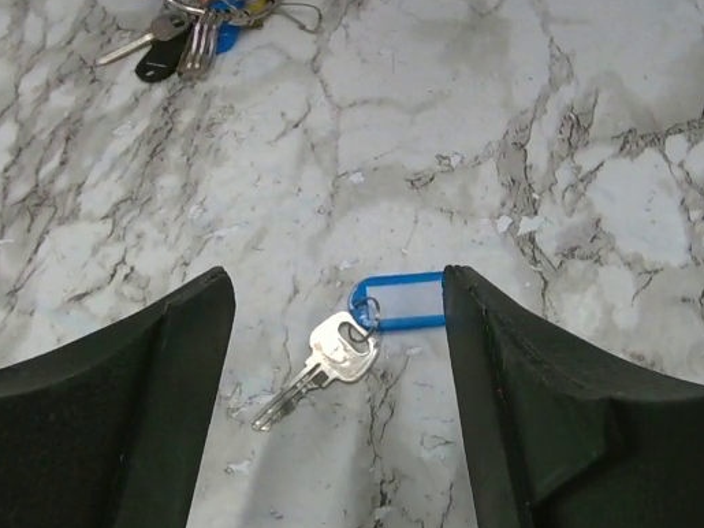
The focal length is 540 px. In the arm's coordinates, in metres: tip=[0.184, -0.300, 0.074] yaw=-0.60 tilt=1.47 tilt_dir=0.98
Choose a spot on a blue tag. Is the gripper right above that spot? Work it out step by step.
Blue tag: at (402, 300)
Spot straight below the gripper: (356, 355)
Error right in the image ≈ 0.018 m
Error up in the image ≈ 0.021 m
Image right, in the arm's axes = (cos(yaw), sin(yaw)) = (cos(-0.60), sin(-0.60)) = (0.825, -0.565)
Image up, in the arm's axes = (-sin(yaw), cos(yaw)) = (0.565, 0.825)
Move = error right × image right + error up × image up = 0.018 × (0.825, -0.565) + 0.021 × (0.565, 0.825) = (0.027, 0.007) m
Target = tip + move = (0.184, -0.300) + (0.027, 0.007) = (0.211, -0.293) m
Distance to move = √(0.027² + 0.007²) = 0.028 m
Lined up (within 0.02 m)? 0.028 ≥ 0.02, so no
